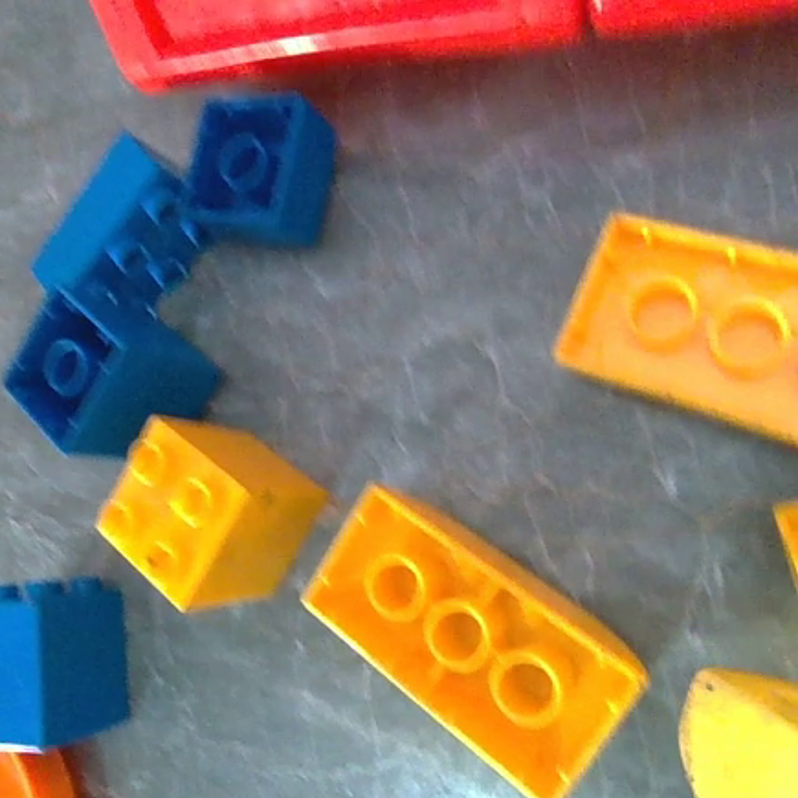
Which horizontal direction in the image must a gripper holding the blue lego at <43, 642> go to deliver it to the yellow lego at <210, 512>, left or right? Right
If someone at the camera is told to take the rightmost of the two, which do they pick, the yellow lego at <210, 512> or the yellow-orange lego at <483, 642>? The yellow-orange lego
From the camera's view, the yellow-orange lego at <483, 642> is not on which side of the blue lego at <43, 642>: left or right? Left
